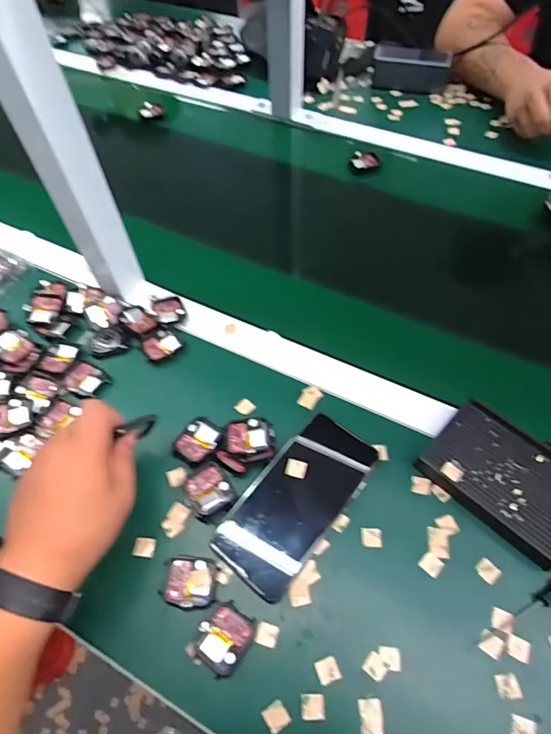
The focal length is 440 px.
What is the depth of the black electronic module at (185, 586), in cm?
37.5
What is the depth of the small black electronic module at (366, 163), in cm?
68.6
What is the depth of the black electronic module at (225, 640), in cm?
35.4
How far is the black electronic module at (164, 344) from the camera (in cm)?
50.6
